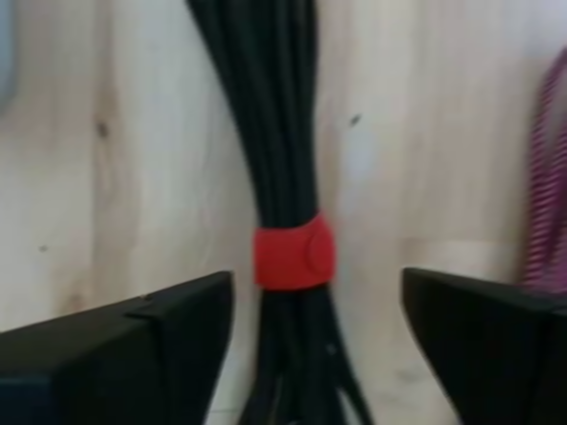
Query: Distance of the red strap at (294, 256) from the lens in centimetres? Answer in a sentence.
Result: Looking through the camera, the red strap at (294, 256) is about 10.8 centimeters away.
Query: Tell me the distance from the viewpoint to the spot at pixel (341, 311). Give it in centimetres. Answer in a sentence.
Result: The estimated depth of the spot at pixel (341, 311) from the camera is 11.8 centimeters.
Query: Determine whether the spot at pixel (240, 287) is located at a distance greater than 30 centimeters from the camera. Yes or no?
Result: no
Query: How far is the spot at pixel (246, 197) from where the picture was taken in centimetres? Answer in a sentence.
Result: The distance from the camera to the spot at pixel (246, 197) comes out to 11.1 centimeters.
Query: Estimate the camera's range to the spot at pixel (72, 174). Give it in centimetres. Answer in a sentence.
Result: The camera is separated from the spot at pixel (72, 174) by 10.7 centimeters.
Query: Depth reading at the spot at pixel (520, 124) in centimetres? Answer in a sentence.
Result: The distance between the lens and the spot at pixel (520, 124) is 12.2 centimeters.
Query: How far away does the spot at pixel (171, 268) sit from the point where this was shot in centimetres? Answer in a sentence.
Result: The photo places the spot at pixel (171, 268) at a depth of 11.3 centimeters.
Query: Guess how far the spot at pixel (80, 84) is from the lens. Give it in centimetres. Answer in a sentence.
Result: The distance from the camera to the spot at pixel (80, 84) comes out to 10.5 centimeters.
